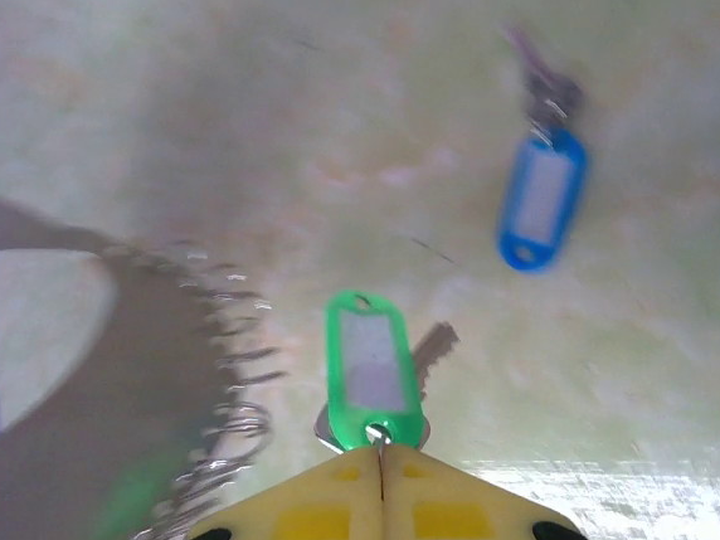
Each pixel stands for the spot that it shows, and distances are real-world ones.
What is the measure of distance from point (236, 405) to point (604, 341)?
0.197 metres

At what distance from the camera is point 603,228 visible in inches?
6.21

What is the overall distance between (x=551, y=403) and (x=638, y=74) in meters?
0.111

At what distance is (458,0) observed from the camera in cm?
18.6

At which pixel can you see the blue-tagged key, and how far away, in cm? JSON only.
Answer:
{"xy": [541, 199], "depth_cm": 16.7}

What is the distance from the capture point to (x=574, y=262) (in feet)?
0.537

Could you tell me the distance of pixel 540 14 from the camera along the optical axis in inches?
6.60

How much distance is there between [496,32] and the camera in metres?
0.177

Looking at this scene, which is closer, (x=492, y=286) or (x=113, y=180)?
(x=492, y=286)

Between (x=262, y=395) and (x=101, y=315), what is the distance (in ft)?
0.592

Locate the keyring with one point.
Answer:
[256, 412]

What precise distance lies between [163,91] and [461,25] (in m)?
0.202

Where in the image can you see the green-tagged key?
(369, 361)

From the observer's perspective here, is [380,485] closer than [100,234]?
Yes

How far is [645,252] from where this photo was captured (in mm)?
151

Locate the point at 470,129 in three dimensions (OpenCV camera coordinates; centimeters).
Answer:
(4.2, -5.3, 18.5)

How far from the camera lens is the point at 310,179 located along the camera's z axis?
23.6 cm

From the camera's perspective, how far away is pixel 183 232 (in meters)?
0.300

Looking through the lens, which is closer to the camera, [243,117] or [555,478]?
[555,478]

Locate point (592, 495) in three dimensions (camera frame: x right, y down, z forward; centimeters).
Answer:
(7.9, 7.7, 16.3)
